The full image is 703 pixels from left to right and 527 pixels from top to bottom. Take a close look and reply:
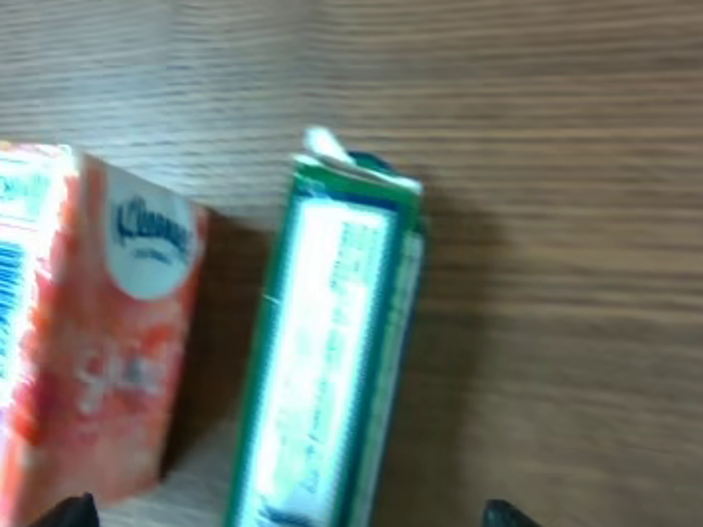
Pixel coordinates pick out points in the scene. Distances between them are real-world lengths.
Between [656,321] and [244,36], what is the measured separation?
0.116m

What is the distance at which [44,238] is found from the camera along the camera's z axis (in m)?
0.110

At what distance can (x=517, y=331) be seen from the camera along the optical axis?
0.141m

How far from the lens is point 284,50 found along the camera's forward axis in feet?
0.530

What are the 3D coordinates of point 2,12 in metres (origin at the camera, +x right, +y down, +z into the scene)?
(-0.104, -0.075, 0.185)

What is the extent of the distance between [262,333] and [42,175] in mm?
49

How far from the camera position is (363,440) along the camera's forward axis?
117mm

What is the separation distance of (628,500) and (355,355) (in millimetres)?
65

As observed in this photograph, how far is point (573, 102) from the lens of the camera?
0.472 ft

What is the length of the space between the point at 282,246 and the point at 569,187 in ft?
0.209

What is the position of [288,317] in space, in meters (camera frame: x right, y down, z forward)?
(-0.012, 0.010, 0.119)

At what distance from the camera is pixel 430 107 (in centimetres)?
15.1

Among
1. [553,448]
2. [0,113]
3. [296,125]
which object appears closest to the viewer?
[553,448]

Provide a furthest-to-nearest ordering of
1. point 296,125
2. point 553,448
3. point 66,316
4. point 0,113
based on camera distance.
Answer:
point 0,113 > point 296,125 > point 553,448 > point 66,316

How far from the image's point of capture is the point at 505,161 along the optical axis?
0.146m

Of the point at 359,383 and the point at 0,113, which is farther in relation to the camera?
the point at 0,113

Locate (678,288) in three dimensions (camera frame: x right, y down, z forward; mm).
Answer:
(65, 5, 135)

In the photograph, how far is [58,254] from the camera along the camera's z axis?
11.0 centimetres

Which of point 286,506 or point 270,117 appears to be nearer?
point 286,506

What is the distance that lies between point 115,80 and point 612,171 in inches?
4.99

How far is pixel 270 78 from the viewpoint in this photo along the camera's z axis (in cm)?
16.2

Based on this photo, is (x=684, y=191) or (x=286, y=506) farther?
(x=684, y=191)
